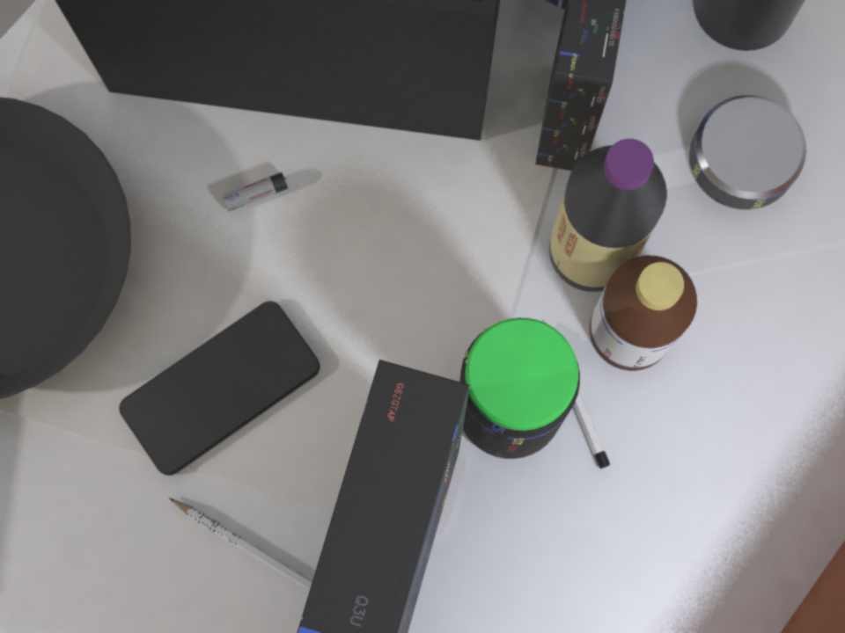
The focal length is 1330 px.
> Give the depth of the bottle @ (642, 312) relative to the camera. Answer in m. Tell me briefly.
Around 0.904 meters.
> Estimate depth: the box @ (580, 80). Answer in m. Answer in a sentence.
Its depth is about 0.882 meters.
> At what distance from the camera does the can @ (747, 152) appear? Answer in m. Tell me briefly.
Approximately 1.017 meters.
